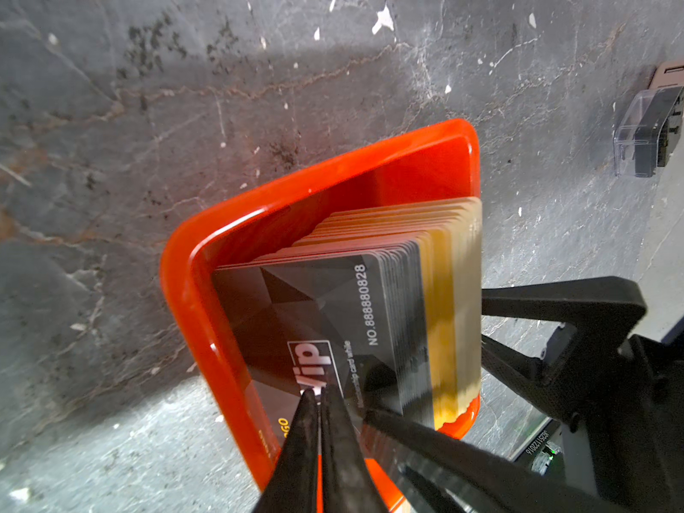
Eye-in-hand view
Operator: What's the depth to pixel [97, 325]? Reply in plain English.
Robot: Pixel [97, 325] appears at a camera distance of 79 millimeters.
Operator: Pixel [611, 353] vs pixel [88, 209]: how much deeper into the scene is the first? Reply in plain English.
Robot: Pixel [611, 353] sits deeper in the scene than pixel [88, 209], by 51 millimeters.
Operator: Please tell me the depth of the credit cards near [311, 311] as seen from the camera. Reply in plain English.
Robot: From the lens, the credit cards near [311, 311] is about 91 millimeters away.
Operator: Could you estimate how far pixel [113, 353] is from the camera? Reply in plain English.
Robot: From where the picture was taken, pixel [113, 353] is about 83 millimeters away.
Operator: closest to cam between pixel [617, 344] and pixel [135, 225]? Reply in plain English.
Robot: Comparing pixel [617, 344] and pixel [135, 225], the smaller distance from the camera belongs to pixel [135, 225].
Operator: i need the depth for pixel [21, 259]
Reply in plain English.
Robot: From where the picture was taken, pixel [21, 259] is about 66 millimeters away.
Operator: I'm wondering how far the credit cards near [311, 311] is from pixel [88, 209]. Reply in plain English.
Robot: The Euclidean distance from pixel [88, 209] to the credit cards near [311, 311] measures 67 millimeters.
